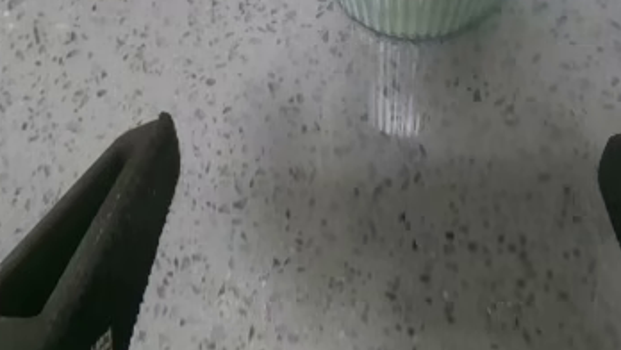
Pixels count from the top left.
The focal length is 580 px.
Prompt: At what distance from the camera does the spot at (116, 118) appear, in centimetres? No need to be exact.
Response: About 22 cm.

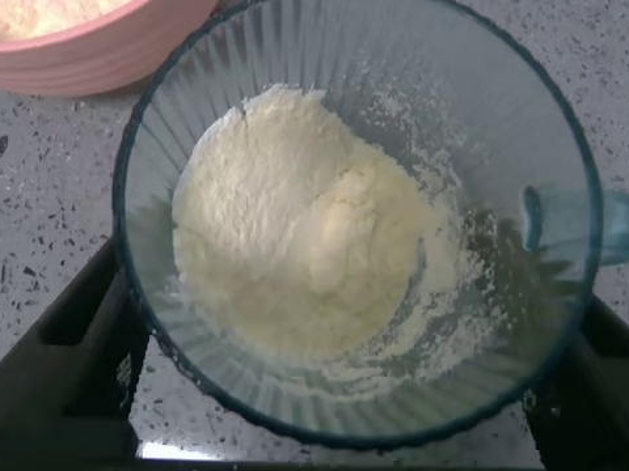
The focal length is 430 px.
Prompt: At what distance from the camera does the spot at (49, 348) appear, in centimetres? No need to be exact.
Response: About 7 cm.

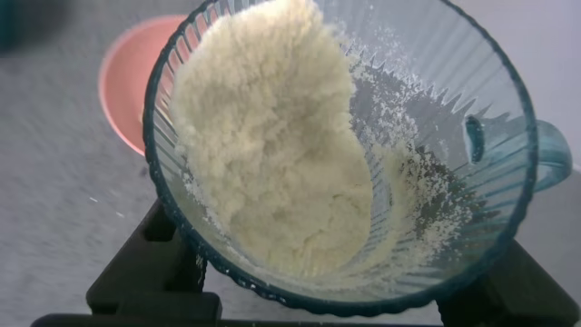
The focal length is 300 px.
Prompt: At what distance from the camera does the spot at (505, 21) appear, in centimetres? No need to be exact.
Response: About 32 cm.

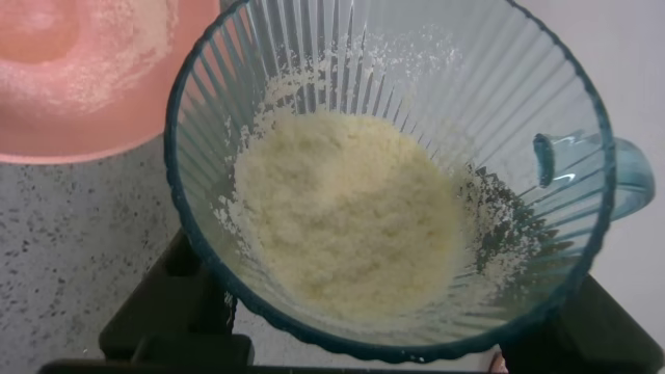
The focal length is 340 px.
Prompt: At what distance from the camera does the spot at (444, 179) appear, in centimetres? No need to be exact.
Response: About 12 cm.

